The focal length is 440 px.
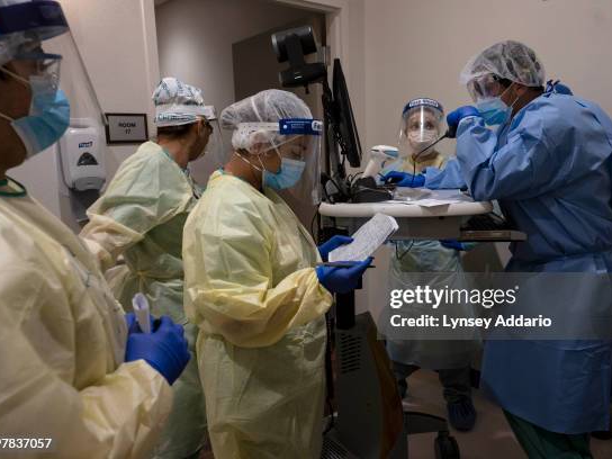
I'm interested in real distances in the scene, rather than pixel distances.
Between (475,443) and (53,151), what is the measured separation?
2.18 m

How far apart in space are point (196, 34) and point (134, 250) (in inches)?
107

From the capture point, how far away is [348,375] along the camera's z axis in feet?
4.43

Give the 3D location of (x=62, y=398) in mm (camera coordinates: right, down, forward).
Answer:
(-274, 190, 501)

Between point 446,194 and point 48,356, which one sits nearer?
point 48,356

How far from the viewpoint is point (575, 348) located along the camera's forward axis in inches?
50.7

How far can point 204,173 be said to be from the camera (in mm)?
2740

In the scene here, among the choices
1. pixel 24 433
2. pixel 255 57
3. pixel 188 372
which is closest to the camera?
pixel 24 433

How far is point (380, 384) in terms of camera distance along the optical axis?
1351 millimetres

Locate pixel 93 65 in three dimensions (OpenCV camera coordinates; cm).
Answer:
(-91, -71, 192)

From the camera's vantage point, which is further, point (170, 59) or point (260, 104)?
point (170, 59)

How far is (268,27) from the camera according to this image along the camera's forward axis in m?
3.20

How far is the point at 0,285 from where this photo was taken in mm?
475

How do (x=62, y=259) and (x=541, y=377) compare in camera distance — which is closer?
(x=62, y=259)

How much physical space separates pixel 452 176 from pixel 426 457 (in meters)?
1.24

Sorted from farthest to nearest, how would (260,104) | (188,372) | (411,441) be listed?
1. (411,441)
2. (188,372)
3. (260,104)

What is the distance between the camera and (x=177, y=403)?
5.07 ft

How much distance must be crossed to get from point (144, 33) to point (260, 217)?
1448 mm

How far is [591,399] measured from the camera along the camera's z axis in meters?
1.29

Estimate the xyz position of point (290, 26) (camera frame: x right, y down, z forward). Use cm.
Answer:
(-10, -138, 299)

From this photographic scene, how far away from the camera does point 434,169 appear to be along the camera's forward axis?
208cm

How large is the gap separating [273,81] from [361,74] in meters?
0.66

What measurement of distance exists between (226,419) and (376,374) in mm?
479
